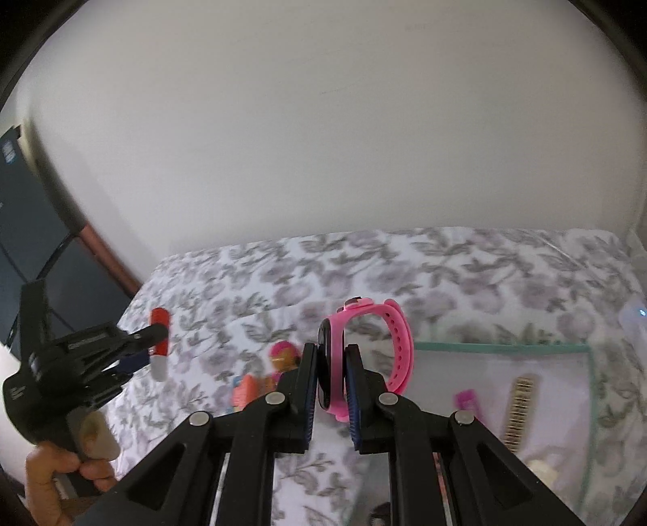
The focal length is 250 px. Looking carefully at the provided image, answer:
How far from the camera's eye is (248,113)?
0.344 metres

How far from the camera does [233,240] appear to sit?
2.011ft

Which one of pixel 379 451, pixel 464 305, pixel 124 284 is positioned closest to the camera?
pixel 379 451

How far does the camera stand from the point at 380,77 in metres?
0.250

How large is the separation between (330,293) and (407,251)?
0.134 metres

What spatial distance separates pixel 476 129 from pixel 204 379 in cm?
55.5

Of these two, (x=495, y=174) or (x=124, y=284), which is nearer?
(x=495, y=174)

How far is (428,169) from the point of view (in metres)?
0.333

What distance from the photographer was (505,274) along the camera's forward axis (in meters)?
0.275

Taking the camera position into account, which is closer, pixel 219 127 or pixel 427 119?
pixel 427 119

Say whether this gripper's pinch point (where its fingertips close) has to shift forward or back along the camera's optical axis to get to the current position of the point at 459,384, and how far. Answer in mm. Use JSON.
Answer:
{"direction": "forward", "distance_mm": 87}

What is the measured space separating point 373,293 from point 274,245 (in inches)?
10.32

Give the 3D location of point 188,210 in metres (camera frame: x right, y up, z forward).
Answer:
(-0.383, 0.206, 0.586)

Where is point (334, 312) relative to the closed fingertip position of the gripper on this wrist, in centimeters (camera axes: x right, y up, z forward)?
(0.7, 0.0, 20.1)

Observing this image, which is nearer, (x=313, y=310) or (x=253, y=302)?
(x=313, y=310)

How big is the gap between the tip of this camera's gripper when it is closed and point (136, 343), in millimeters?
164

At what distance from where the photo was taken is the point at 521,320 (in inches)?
8.96

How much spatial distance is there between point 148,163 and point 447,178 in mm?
719

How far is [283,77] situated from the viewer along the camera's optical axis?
282 mm

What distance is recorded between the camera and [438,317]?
0.906ft

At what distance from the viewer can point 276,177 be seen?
1.418ft

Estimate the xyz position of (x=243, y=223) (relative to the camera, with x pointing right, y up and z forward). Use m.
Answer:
(-0.203, 0.147, 0.558)

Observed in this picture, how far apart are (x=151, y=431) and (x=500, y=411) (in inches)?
19.94

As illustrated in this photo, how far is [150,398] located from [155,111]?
61.6cm

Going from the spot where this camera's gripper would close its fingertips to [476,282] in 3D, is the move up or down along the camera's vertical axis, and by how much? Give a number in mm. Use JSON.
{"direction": "up", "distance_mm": 41}

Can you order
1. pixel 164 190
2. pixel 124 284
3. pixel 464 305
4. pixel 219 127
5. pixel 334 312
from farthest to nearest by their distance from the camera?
pixel 124 284 > pixel 164 190 > pixel 219 127 > pixel 334 312 > pixel 464 305

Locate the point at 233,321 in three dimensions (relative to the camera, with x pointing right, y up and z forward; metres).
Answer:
(-0.158, -0.061, 0.391)
